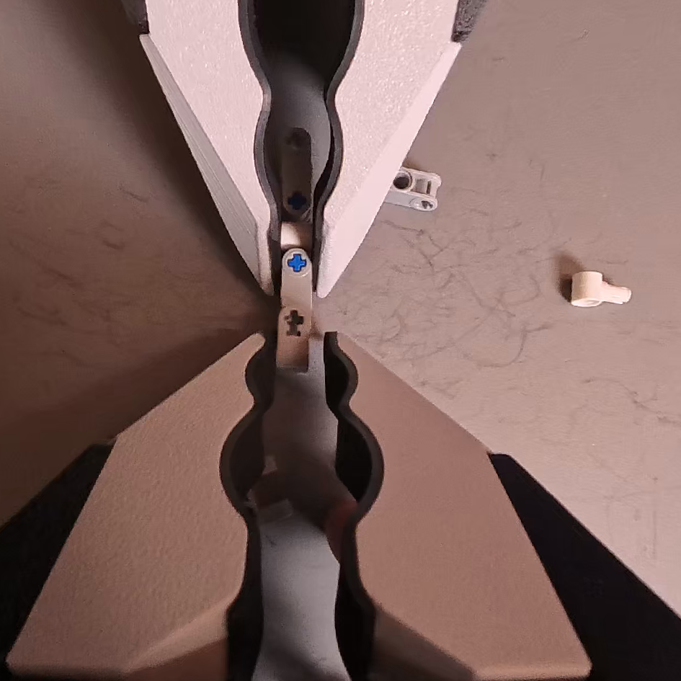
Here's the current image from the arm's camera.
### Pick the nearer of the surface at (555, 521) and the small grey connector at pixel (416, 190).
The surface at (555, 521).

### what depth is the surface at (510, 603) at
6.9 cm.

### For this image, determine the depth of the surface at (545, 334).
17.0 cm.

